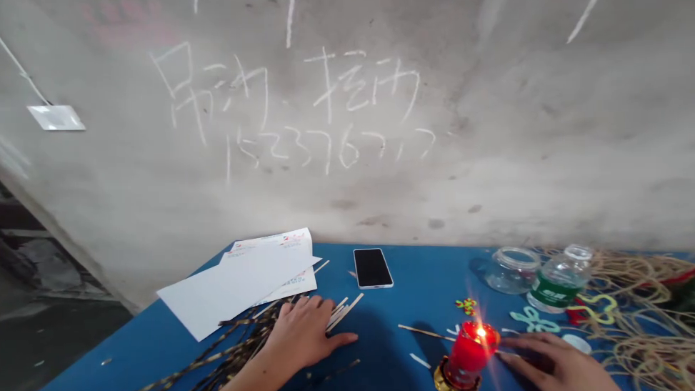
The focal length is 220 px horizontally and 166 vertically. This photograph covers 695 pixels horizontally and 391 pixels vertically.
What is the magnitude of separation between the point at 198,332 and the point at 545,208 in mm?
849

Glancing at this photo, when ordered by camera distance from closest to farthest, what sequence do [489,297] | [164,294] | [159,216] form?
[489,297], [164,294], [159,216]

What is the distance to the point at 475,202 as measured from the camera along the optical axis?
1.895ft

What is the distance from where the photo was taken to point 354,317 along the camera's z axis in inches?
15.42

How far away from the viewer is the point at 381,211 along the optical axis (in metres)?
0.639

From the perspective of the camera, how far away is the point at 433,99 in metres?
0.488

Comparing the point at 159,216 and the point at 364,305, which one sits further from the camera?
the point at 159,216

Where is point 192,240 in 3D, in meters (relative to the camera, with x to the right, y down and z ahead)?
(-0.556, 0.217, 0.835)

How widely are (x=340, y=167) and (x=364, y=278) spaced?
0.368 metres

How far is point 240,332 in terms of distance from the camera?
1.232 ft

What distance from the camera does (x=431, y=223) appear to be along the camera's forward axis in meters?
0.630

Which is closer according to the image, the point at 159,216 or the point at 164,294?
the point at 164,294

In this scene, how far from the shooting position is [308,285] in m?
0.456

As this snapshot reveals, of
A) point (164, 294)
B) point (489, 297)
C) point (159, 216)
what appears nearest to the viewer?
point (489, 297)

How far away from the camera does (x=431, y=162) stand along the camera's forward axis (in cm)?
55.0

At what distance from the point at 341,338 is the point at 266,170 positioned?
532 millimetres

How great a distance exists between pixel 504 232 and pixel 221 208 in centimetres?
86.4

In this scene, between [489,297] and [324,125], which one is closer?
[489,297]

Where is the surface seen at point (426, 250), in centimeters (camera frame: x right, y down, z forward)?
(22.2, 20.6, 59.9)

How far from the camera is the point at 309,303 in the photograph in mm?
370

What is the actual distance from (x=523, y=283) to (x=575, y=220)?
0.331 metres

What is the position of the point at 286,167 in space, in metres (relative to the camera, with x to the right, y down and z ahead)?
(-0.158, -0.096, 0.617)

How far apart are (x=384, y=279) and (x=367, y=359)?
0.650 ft
